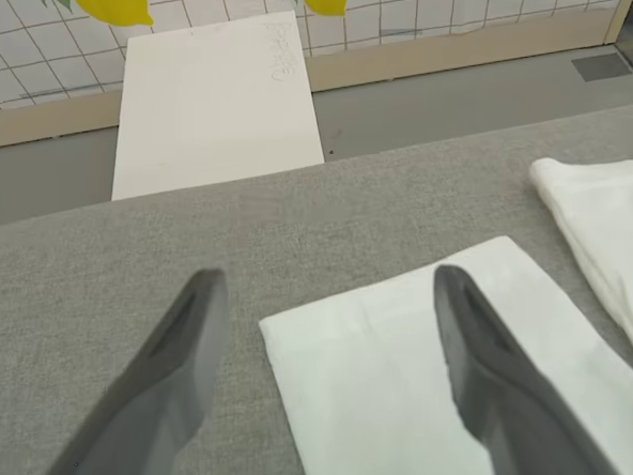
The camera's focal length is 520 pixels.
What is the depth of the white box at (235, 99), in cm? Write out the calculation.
Actual span: about 21.9 cm
Edge pixels: (119, 120), (309, 87)
Apparent span = sqrt((309 - 119)^2 + (120 - 87)^2) = 193 px
Distance from the camera = focal length * actual span / apparent span = 520 * 21.9 / 193 = 59.0 cm
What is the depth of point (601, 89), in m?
0.738
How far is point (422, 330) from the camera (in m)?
0.185
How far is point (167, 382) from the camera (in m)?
0.082
